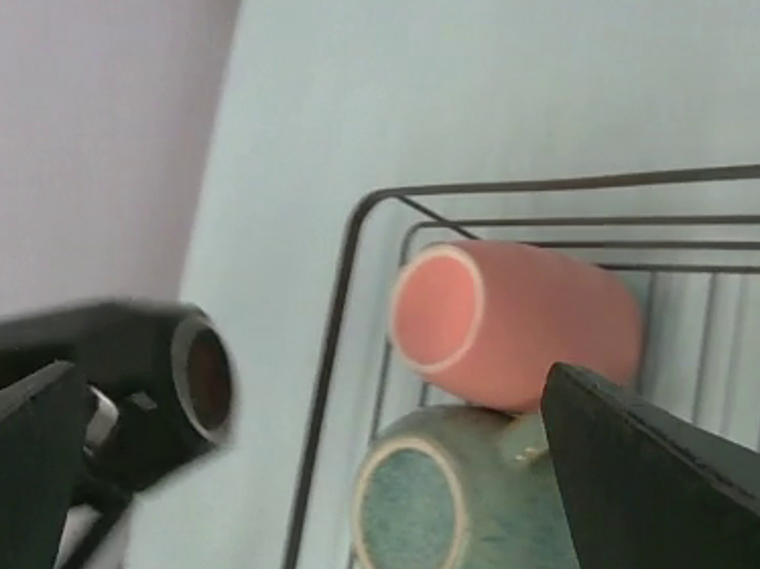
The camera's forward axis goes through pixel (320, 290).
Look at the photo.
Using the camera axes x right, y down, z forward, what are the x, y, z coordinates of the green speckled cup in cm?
(5.9, 10.6, 33.2)

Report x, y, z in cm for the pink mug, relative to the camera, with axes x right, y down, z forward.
(6.8, 1.0, 32.3)

